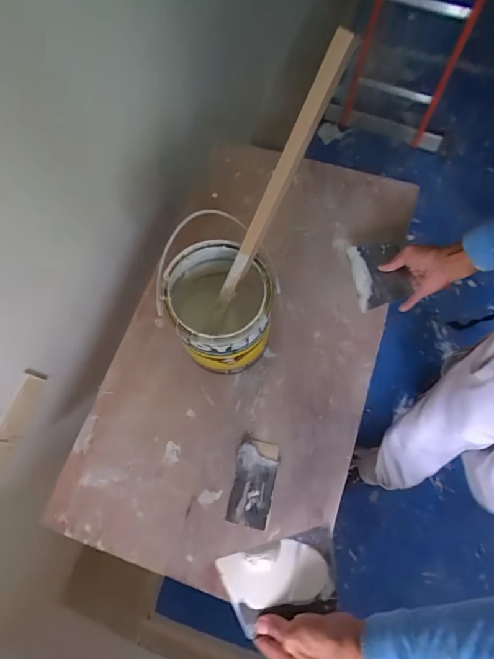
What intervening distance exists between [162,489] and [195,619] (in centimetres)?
77.3

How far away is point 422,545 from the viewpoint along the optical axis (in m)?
1.233

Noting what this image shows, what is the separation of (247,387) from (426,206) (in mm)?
1301

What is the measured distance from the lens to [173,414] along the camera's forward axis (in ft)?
2.400

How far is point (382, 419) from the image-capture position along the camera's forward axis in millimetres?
1355

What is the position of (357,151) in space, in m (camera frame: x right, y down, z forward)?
(0.453, -0.728, 1.640)

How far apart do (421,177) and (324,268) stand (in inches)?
41.10

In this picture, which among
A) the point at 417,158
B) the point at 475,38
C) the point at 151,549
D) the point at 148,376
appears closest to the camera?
the point at 151,549

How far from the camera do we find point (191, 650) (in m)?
1.132

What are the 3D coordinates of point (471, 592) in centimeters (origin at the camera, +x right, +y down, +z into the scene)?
(65.7, 76.7, 117.0)

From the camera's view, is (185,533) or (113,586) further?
(113,586)

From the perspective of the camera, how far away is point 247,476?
27.08 inches

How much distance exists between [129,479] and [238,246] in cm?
44.4

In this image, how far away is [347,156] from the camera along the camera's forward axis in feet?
5.431

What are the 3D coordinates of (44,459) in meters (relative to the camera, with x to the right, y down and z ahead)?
(-0.468, 0.301, 0.929)

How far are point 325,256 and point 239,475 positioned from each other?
46.0 centimetres

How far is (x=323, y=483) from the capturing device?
0.683 metres

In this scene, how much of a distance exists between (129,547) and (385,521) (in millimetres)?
898

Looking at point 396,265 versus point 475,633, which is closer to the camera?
point 475,633

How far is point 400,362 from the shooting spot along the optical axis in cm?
143.2

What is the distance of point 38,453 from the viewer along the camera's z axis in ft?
2.987

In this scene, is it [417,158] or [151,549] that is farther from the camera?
[417,158]

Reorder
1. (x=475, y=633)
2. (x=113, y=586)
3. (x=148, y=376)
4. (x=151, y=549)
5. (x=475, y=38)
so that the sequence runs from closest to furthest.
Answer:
1. (x=475, y=633)
2. (x=151, y=549)
3. (x=148, y=376)
4. (x=113, y=586)
5. (x=475, y=38)
